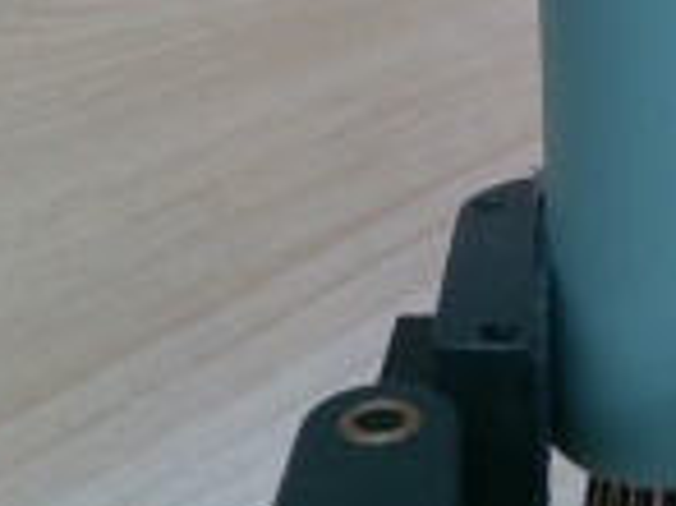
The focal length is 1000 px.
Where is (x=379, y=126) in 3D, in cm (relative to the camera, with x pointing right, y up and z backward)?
(1.1, 3.2, -25.4)

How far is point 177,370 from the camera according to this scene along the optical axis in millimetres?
235

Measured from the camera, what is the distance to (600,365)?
0.086 meters

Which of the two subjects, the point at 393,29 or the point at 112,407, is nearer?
the point at 112,407

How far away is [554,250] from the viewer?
0.287 feet

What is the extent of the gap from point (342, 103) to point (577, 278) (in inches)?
7.04

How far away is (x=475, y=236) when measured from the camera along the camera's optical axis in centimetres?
9.2

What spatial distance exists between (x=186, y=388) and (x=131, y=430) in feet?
0.046

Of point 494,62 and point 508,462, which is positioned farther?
point 494,62

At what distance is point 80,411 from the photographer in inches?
9.23

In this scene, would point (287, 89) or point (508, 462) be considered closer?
point (508, 462)

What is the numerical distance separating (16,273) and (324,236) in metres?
0.071

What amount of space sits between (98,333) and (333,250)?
0.180 feet

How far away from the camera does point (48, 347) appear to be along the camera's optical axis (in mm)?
242

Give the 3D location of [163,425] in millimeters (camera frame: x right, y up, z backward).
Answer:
(-36, -37, -230)

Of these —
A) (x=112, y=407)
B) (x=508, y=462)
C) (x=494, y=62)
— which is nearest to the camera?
(x=508, y=462)

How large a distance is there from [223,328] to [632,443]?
15.9cm

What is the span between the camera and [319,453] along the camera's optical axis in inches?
2.76

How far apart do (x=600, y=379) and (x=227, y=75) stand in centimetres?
19.5

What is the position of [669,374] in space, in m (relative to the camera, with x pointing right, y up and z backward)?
(0.028, -0.011, -0.083)

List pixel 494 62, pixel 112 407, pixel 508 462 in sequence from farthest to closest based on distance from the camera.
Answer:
1. pixel 494 62
2. pixel 112 407
3. pixel 508 462

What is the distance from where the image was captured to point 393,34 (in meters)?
0.265

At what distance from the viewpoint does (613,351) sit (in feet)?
0.277
